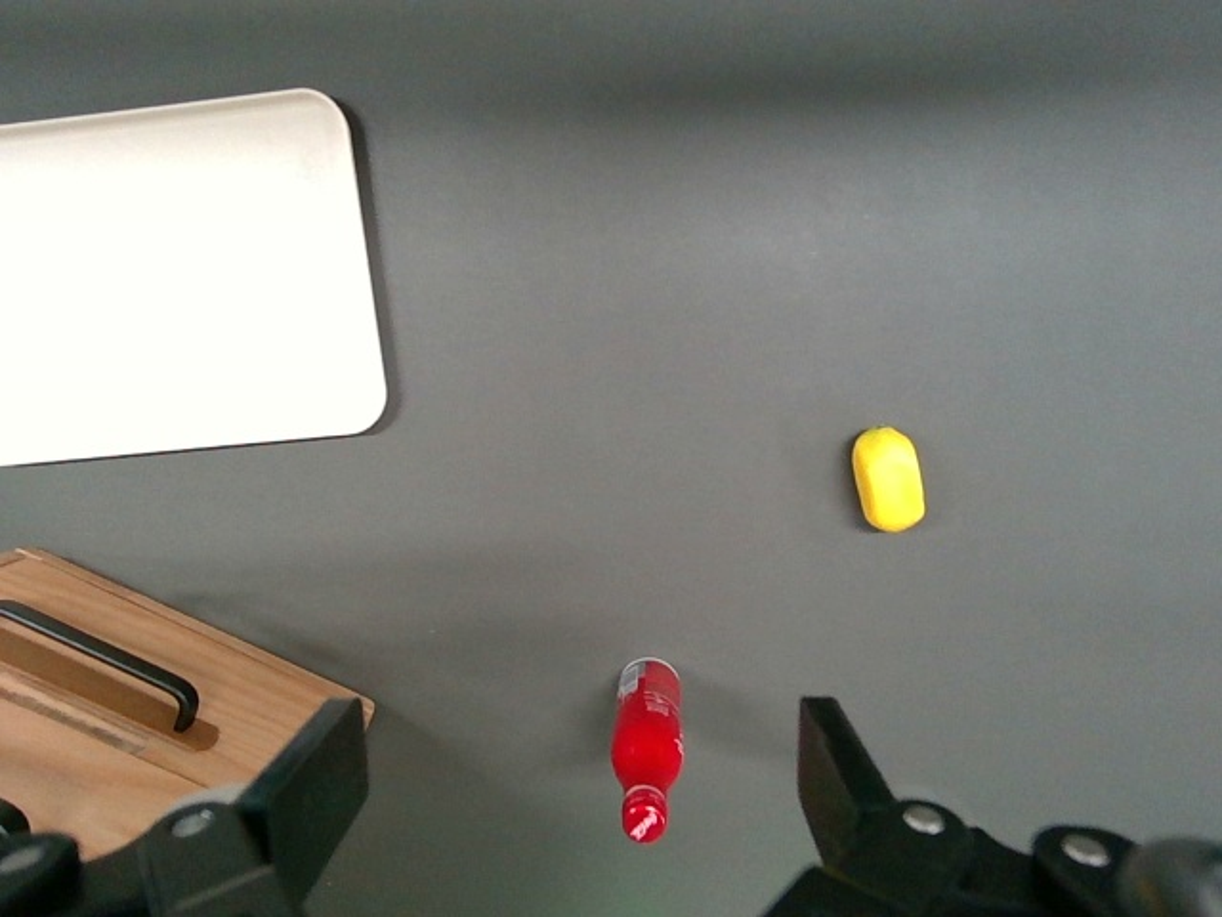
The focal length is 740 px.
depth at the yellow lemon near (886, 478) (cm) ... 54.6
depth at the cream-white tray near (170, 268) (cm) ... 58.3
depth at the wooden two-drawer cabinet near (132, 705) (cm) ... 50.5
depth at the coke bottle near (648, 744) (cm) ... 50.5
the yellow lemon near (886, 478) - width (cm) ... 5.0
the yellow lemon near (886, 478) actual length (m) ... 0.081
